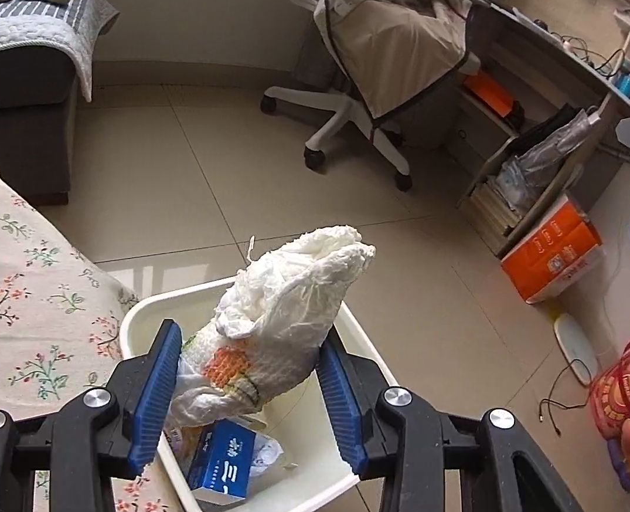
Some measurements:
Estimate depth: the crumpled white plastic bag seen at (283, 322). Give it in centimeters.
10.8 centimeters
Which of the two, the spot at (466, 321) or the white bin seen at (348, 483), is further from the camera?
the spot at (466, 321)
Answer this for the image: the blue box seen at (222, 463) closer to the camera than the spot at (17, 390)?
no
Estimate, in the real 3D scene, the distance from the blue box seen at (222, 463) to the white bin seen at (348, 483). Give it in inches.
7.3 inches
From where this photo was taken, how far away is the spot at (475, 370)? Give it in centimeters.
78.0 centimeters
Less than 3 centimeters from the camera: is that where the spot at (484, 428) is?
no
